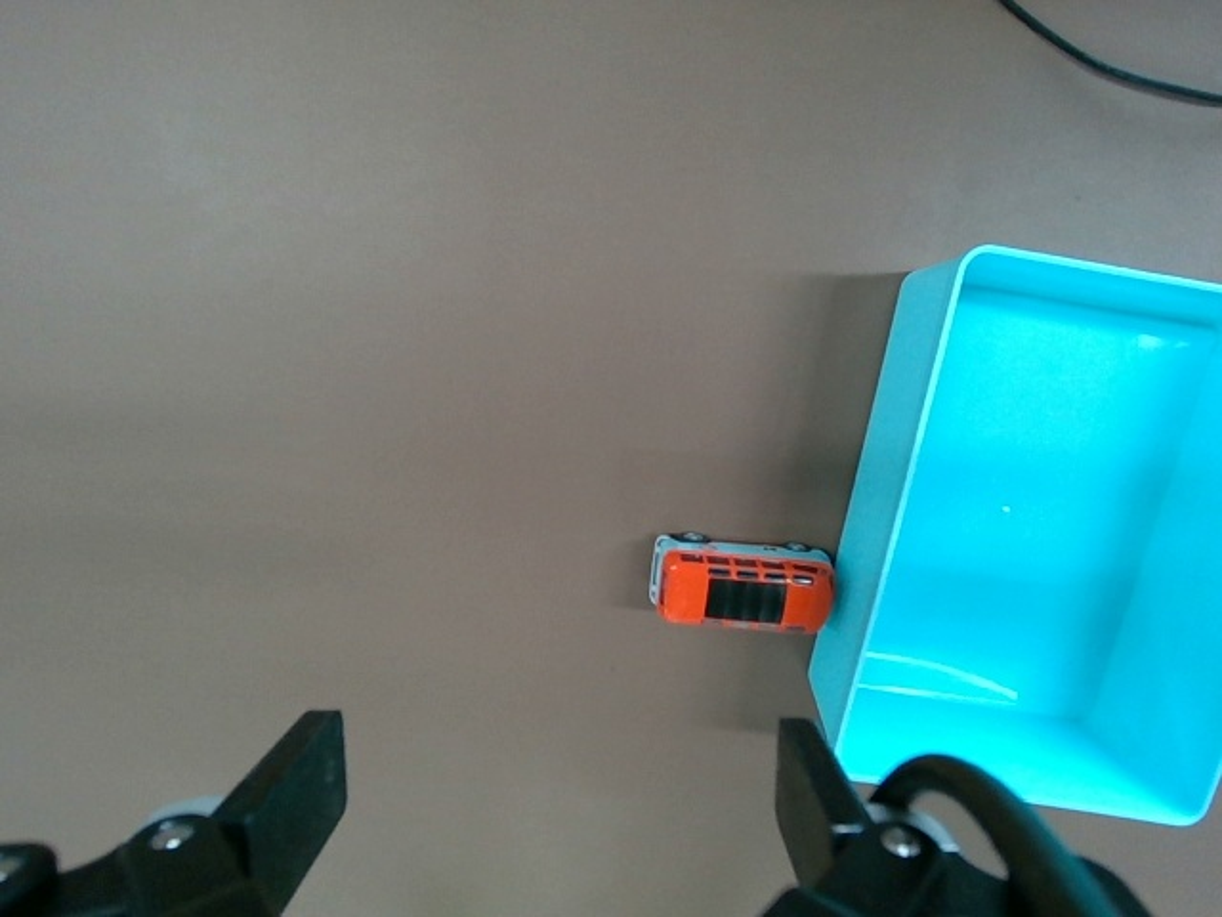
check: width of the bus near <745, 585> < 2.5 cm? No.
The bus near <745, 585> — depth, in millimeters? 473 mm.
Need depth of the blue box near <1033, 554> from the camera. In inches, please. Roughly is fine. 21 in.
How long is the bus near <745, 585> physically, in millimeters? 120 mm.
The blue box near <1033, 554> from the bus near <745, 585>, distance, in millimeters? 224 mm.
